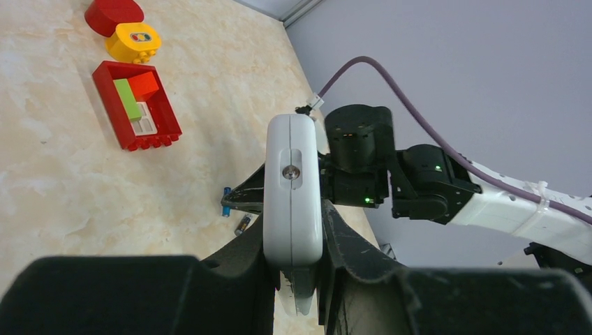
> Not the pixel distance, the real one: how far is point <558, 15> from point <574, 44>?
0.070 m
> Give the depth of point <478, 142> relative to the camera.
0.720 m
> Please report the distance between the lens and point <23, 319>.
0.030 m
